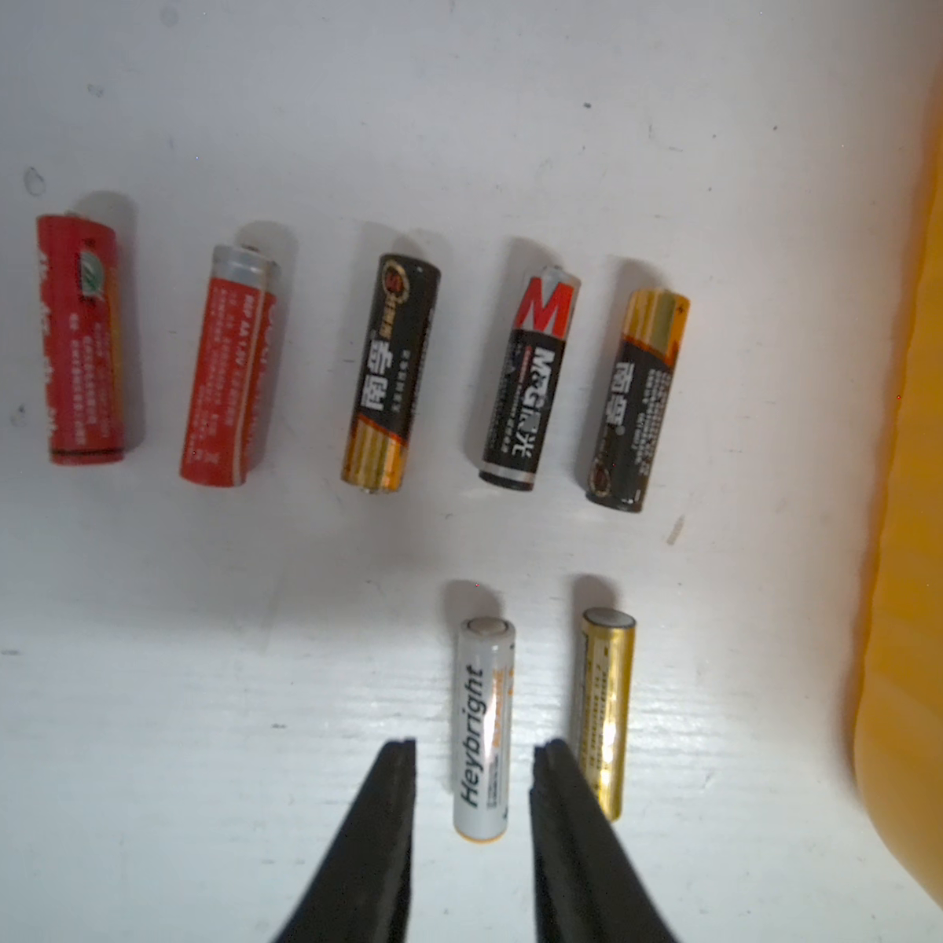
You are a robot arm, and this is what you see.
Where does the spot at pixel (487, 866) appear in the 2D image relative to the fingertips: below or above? The spot at pixel (487, 866) appears below the fingertips in the 2D image.
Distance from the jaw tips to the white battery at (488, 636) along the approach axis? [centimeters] 3.1 centimeters in the pointing direction.
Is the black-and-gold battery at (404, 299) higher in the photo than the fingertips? Yes.
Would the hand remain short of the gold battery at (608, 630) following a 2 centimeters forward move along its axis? yes
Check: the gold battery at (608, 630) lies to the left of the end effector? no
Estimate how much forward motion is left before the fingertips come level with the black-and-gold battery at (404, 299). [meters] Estimated 0.054 meters.
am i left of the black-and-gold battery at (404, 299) no
